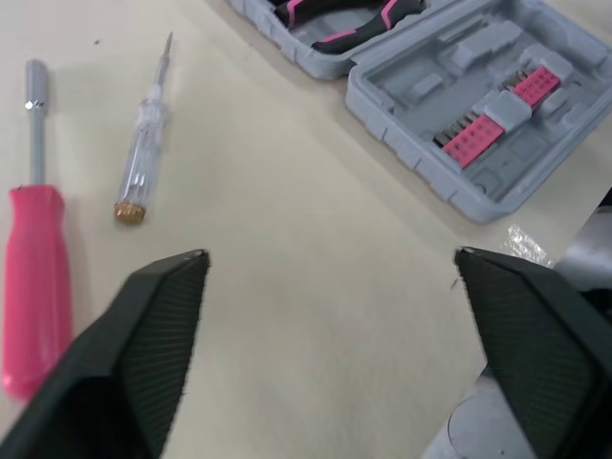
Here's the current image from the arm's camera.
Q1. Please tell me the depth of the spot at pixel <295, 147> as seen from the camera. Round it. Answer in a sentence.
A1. It's about 21 centimeters away.

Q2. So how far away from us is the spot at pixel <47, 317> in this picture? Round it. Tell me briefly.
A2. About 14 centimeters from the camera.

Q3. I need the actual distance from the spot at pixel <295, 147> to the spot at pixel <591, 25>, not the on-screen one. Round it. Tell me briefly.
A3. About 30 centimeters, straight-line.

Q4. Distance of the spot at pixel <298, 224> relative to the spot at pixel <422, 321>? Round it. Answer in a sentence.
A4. I'd say 8 centimeters.

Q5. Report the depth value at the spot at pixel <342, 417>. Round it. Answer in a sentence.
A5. The camera is 15 centimeters from the spot at pixel <342, 417>.

